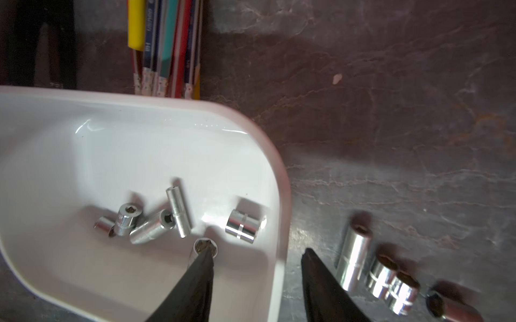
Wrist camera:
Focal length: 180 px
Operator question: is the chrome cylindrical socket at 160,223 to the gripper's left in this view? yes
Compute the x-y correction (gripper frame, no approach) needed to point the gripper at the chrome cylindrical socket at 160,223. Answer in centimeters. left 9.3; down 4.4
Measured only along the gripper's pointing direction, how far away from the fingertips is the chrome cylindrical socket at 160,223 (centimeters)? 6.9
